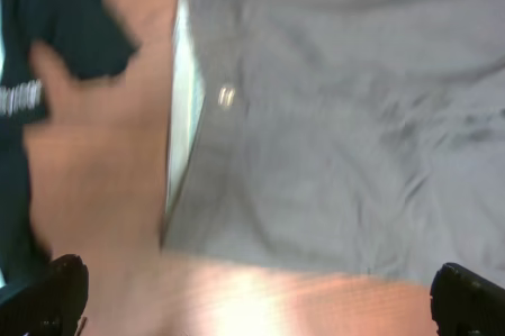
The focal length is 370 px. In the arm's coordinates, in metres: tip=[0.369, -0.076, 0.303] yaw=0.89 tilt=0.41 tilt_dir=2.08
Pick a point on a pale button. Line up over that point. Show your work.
Pale button: pixel (227, 93)
Where the gripper would land: (216, 155)
Gap right in the picture ≈ 0.011 m
Gap up in the picture ≈ 0.068 m
Picture right, in the arm's axes = (cos(yaw), sin(yaw)) = (cos(0.89), sin(0.89)) = (0.629, 0.777)
Picture up, in the arm's axes = (-sin(yaw), cos(yaw)) = (-0.777, 0.629)
Move = gap right · picture right + gap up · picture up = 0.011 · (0.629, 0.777) + 0.068 · (-0.777, 0.629) = (-0.046, 0.051) m
New position = tip + move = (0.369, -0.076) + (-0.046, 0.051) = (0.323, -0.025) m
Distance to move = √((-0.046)² + 0.051²) = 0.069 m
Already lined up (within 0.02 m)? 0.069 ≥ 0.02, so no
